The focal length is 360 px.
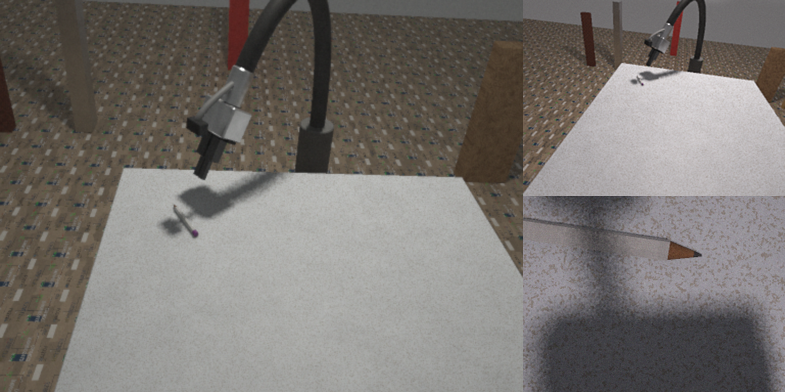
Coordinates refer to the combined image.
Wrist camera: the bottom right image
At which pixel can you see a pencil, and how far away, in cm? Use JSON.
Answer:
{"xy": [577, 237], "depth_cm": 16.6}

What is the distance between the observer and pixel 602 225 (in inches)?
6.97

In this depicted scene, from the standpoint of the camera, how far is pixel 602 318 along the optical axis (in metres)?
0.170

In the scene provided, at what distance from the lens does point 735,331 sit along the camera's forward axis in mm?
169

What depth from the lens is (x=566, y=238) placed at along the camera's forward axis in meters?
0.166

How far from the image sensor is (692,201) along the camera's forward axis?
0.587 ft

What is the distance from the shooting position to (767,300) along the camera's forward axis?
0.172 metres

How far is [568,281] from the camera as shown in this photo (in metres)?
0.172

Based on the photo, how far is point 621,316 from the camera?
6.69 inches
